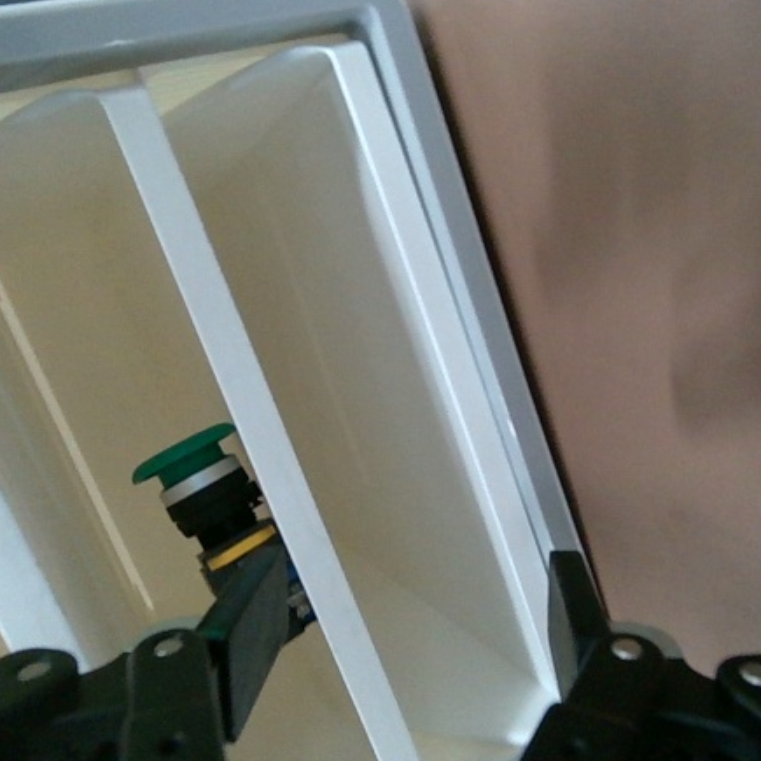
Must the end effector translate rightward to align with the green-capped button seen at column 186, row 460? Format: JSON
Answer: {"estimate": false}
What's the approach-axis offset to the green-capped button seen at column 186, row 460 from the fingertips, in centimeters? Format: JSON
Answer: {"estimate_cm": 8.2}
